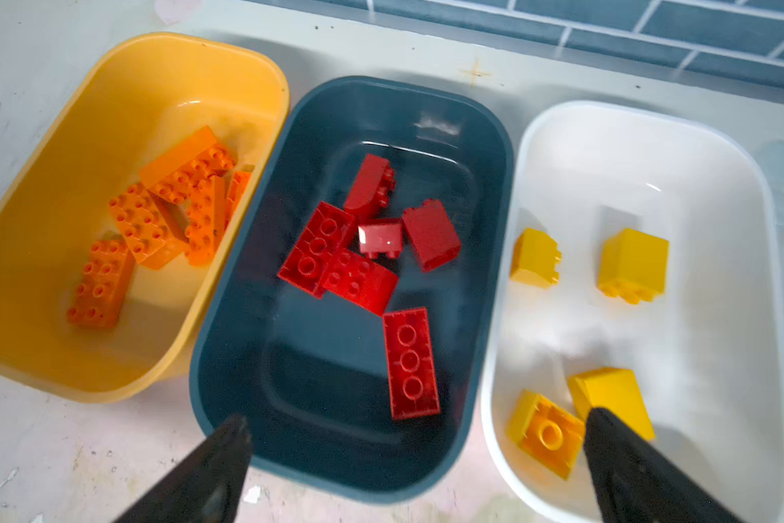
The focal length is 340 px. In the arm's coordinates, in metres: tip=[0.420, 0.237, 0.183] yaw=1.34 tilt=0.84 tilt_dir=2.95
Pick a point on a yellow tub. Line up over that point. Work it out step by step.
Yellow tub: at (26, 336)
Going straight down, the gripper lands at: (418, 395)
Gap right in the picture ≈ -0.269 m
Gap up in the picture ≈ 0.036 m
Picture right, in the arm's axes = (cos(yaw), sin(yaw)) = (cos(1.34), sin(1.34)) = (0.229, 0.973)
Picture up, in the arm's axes = (-sin(yaw), cos(yaw)) = (-0.973, 0.229)
Move = gap right × picture right + gap up × picture up = -0.269 × (0.229, 0.973) + 0.036 × (-0.973, 0.229) = (-0.097, -0.253) m
New position = tip + move = (0.420, 0.237) + (-0.097, -0.253) = (0.323, -0.016) m
Length of the move = √((-0.097)² + (-0.253)²) = 0.271 m
Lined up before moving (within 0.02 m)? 0.271 ≥ 0.02, so no
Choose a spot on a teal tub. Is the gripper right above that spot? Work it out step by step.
Teal tub: at (445, 126)
Going straight down, the gripper lands at: (418, 395)
Gap right in the picture ≈ 0.024 m
Gap up in the picture ≈ 0.185 m
Picture right, in the arm's axes = (cos(yaw), sin(yaw)) = (cos(1.34), sin(1.34)) = (0.229, 0.973)
Picture up, in the arm's axes = (-sin(yaw), cos(yaw)) = (-0.973, 0.229)
Move = gap right × picture right + gap up × picture up = 0.024 × (0.229, 0.973) + 0.185 × (-0.973, 0.229) = (-0.175, 0.066) m
New position = tip + move = (0.420, 0.237) + (-0.175, 0.066) = (0.245, 0.303) m
Length of the move = √((-0.175)² + 0.066²) = 0.187 m
Lined up (within 0.02 m)? 0.187 ≥ 0.02, so no
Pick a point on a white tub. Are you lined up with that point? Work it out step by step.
White tub: at (708, 153)
Going straight down, the gripper lands at: (418, 395)
Gap right in the picture ≈ 0.212 m
Gap up in the picture ≈ 0.152 m
Picture right, in the arm's axes = (cos(yaw), sin(yaw)) = (cos(1.34), sin(1.34)) = (0.229, 0.973)
Picture up, in the arm's axes = (-sin(yaw), cos(yaw)) = (-0.973, 0.229)
Move = gap right × picture right + gap up × picture up = 0.212 × (0.229, 0.973) + 0.152 × (-0.973, 0.229) = (-0.099, 0.241) m
New position = tip + move = (0.420, 0.237) + (-0.099, 0.241) = (0.321, 0.478) m
Length of the move = √((-0.099)² + 0.241²) = 0.261 m
Lined up (within 0.02 m)? 0.261 ≥ 0.02, so no
